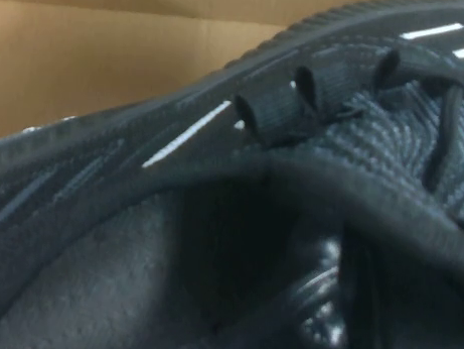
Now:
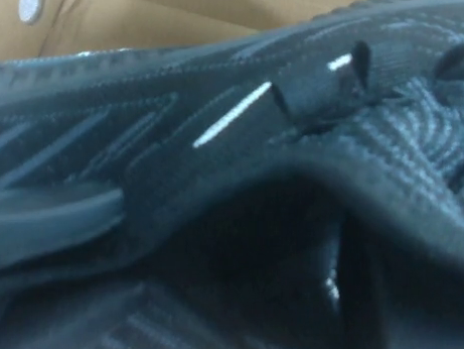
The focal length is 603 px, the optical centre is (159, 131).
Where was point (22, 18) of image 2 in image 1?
out of view
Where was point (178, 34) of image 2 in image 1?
[74, 32]
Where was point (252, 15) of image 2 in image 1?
[139, 1]
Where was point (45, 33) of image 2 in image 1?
out of view
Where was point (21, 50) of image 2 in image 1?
out of view
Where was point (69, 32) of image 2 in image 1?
out of view
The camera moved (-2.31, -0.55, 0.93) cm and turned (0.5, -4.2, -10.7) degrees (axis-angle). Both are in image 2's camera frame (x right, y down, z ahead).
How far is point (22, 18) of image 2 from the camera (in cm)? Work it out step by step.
Match in image 1: out of view, so can't triangulate
Depth by eye ≈ 32.1 cm
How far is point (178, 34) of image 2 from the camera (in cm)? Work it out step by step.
Match in image 1: (74, 32)
Lens distortion: small
Without the rotation = (74, 32) rotated by (-0.5, 4.2, 10.7) degrees = (138, 28)
Shift in x = 138 − 178 = -40 px
Pixels from centre = 138 − 159 = -21 px
Depth = (focal length × move right − pixels from centre × move ahead) / shift = (603 × (-2.31) − (-21) × 0.93) / (-40) = (-1392.93 − (-19.53)) / (-40) = -1373.4 / (-40) = 34.3 cm
